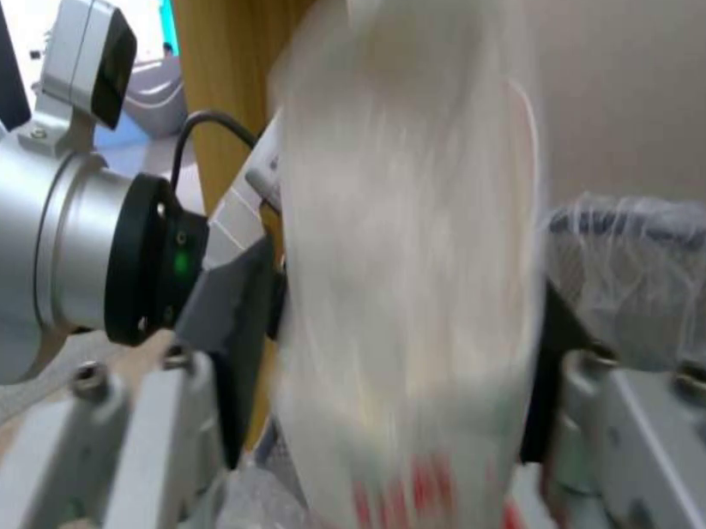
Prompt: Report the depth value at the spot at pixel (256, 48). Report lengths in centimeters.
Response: The range from the camera to the spot at pixel (256, 48) is 64.5 centimeters.

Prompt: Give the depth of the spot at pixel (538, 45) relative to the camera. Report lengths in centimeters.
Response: The spot at pixel (538, 45) lies at roughly 88.6 centimeters from the camera.

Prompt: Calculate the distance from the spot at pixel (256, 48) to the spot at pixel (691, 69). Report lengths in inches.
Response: Measured point to point, the spot at pixel (256, 48) and the spot at pixel (691, 69) are 30.1 inches apart.

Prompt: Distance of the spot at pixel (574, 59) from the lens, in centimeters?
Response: The spot at pixel (574, 59) has a depth from the camera of 85.9 centimeters.

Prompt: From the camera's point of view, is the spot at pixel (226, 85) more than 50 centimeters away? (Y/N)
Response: Y

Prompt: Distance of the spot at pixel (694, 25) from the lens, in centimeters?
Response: Along the camera's viewing axis, the spot at pixel (694, 25) is 75.1 centimeters out.

